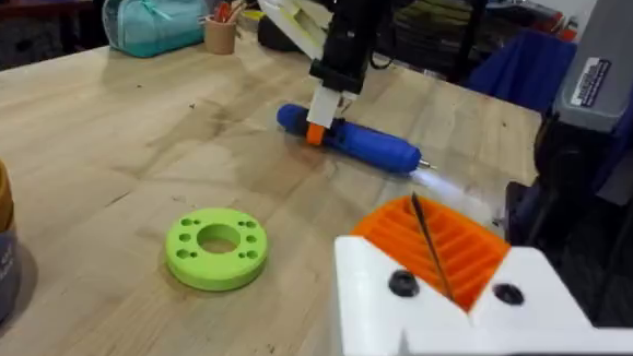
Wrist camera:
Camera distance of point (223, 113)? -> 58.2 centimetres.
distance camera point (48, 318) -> 28.0 centimetres.
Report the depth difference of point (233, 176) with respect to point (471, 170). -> -12.8 centimetres.
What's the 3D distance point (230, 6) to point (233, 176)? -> 45.1 centimetres.
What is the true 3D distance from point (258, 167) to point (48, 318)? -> 26.2 centimetres.
